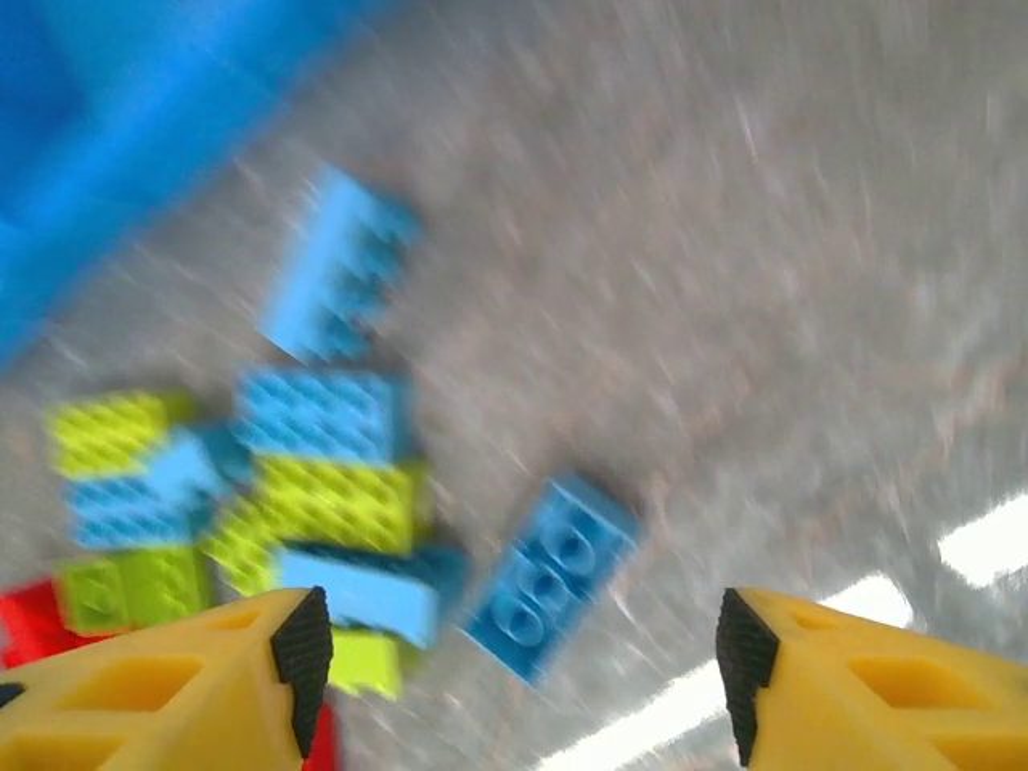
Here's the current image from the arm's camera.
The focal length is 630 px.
Input: Which way should I push the long blue brick at pixel column 347, row 416 to get it closer to the yellow-green brick at pixel column 105, row 434: left or right, from the camera's view?
Output: left
Input: If pixel rows were numbered from the bottom of the photo upward, which of the red lego at pixel column 29, row 617 or the long blue brick at pixel column 347, row 416 would sit on a lower-numbered row?
Output: the red lego
Input: Consider two statements: the yellow-green brick at pixel column 105, row 434 is to the right of the long blue brick at pixel column 347, row 416, and the yellow-green brick at pixel column 105, row 434 is to the left of the long blue brick at pixel column 347, row 416. Which statement fails, the second claim or the first claim?
Output: the first claim
Input: With only leftward moves allowed in the camera's view, which of the red lego at pixel column 29, row 617 or the light blue brick at pixel column 575, row 537 should be moved to close the gap between them?
Output: the light blue brick
Input: To approach the light blue brick at pixel column 575, row 537 from the side facing the red lego at pixel column 29, row 617, do I come in from the right or left, in the camera view?
Output: left
